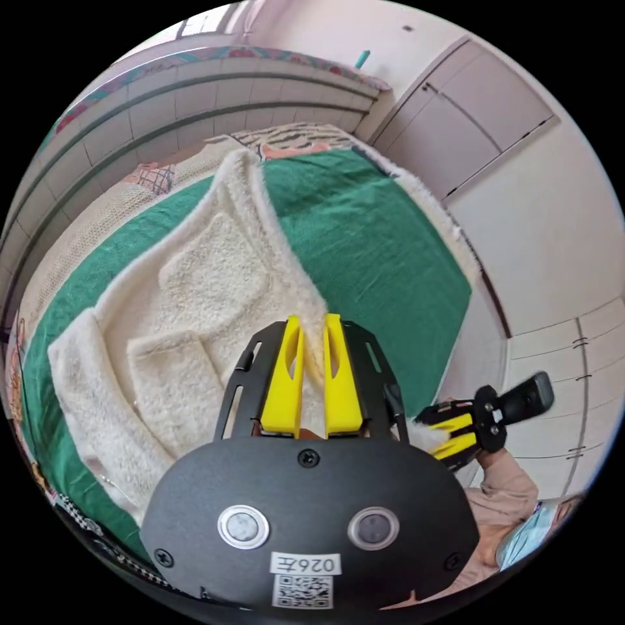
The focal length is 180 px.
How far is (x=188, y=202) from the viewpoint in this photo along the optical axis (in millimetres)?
279

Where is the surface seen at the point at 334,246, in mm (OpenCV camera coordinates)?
(44, -155, 376)

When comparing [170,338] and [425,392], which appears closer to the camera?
[170,338]

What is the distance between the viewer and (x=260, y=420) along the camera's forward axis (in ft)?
0.21

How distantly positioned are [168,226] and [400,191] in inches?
28.81

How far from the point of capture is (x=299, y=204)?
0.37 meters

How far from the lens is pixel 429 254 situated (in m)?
0.50

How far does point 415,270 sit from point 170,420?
2.024ft

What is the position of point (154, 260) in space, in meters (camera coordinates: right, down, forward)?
(-0.260, -0.093, 0.219)

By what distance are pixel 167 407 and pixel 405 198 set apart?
2.850 feet

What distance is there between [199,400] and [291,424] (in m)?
0.23

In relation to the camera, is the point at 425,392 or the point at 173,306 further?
the point at 425,392

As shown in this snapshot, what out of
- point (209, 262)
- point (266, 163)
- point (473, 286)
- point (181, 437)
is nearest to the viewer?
point (181, 437)

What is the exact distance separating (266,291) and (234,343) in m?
0.10

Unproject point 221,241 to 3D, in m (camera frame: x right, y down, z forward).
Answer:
(-0.158, -0.129, 0.271)

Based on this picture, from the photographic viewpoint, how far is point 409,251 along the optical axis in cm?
46.3

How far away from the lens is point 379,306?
0.38 metres

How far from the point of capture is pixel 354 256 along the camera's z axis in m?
0.39

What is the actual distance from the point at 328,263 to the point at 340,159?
44.4 centimetres

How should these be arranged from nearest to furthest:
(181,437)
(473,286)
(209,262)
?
(181,437) < (209,262) < (473,286)

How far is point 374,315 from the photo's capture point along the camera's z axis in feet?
1.21

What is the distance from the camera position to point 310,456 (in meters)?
0.05

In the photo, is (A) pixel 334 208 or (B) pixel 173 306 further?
(A) pixel 334 208
